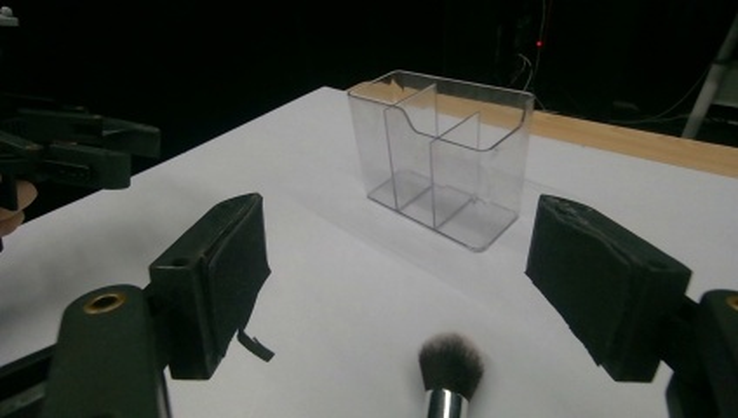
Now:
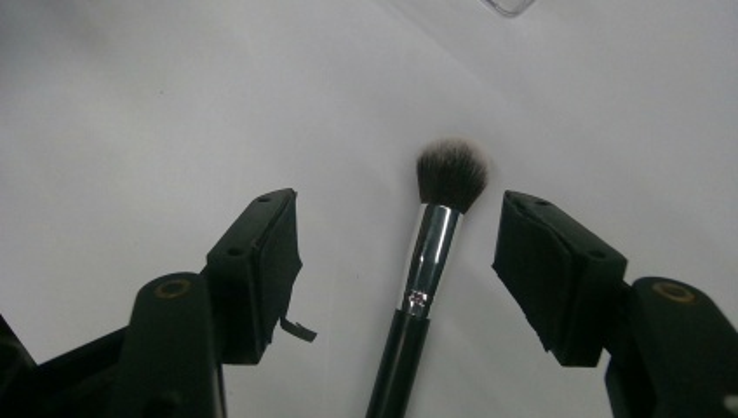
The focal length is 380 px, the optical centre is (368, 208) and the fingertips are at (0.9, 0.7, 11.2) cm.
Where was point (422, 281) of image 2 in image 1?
out of view
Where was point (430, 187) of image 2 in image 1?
[432, 373]
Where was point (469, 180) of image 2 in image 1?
[464, 362]
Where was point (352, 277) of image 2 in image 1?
out of view
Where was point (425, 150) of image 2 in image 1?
[424, 344]
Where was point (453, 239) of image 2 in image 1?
out of view
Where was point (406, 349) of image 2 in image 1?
out of view
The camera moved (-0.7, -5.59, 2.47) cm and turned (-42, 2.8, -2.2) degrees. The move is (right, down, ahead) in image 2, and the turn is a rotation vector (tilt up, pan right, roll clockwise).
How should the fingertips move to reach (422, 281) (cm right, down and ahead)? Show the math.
Same point in image 1: out of view, so can't triangulate
Depth ~ 16.9 cm
Right of the camera = (x - centre x) * depth / focal length = (422 - 368) * 16.9 / 380 = 2.4 cm
Down from the camera = (y - centre y) * depth / focal length = (281 - 208) * 16.9 / 380 = 3.2 cm
Offset = (right, down, depth) - fingertips = (2.4, 3.2, 16.9) - (0.9, 0.7, 11.2) = (1.5, 2.5, 5.7) cm
If I closed now, would that point be between the fingertips? no
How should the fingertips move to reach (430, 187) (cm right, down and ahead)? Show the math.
Same point in image 1: (432, 373)
Lens distortion: small
With the camera's turn undone = (432, 373) rotated by (42, -2.8, 2.2) degrees = (410, 82)
Shift in y = 82 - 187 = -105 px
Pixels from centre = 82 - 208 = -126 px
Depth = (focal length * move down - pixels from centre * move ahead) / shift = (380 * (-5.59) - (-126) * 2.47) / (-105) = (-2124.2 - (-311.22)) / (-105) = -1812.98 / (-105) = 17.3 cm
Right of the camera = (x - centre x) * depth / focal length = (430 - 368) * 17.3 / 380 = 2.8 cm
Down from the camera = (y - centre y) * depth / focal length = (187 - 208) * 17.3 / 380 = -1.0 cm
Offset = (right, down, depth) - fingertips = (2.8, -1.0, 17.3) - (0.9, 0.7, 11.2) = (1.9, -1.7, 6.1) cm
If I closed now, would that point be between the fingertips? no
